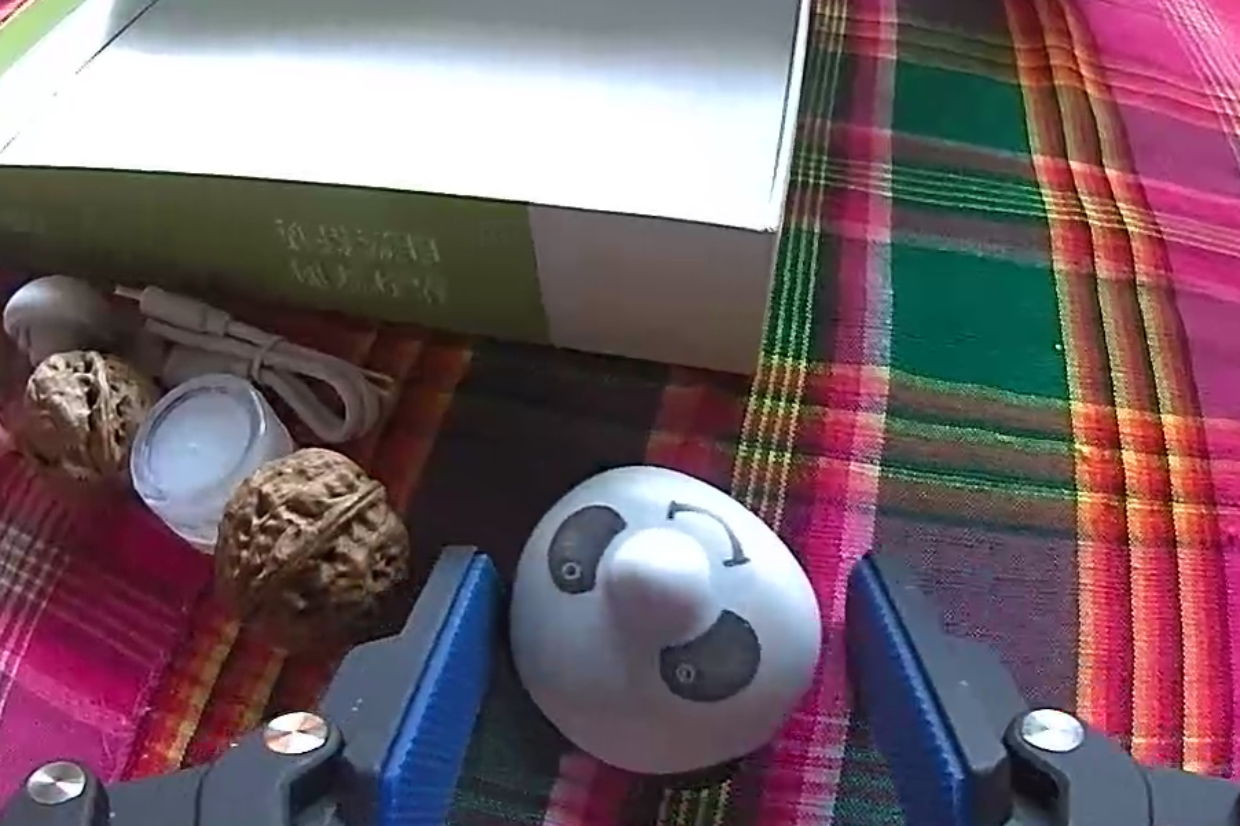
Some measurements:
Prompt: For my lab report, what is the width of the white rounded gadget at <666, 621>?
A) 2.6 in
B) 1.6 in
Response: B

Prompt: Tell me the distance from the camera to the white rounded gadget at <666, 621>.
A) 1.3 in
B) 3.8 in
C) 6.4 in
D) 2.2 in
Response: B

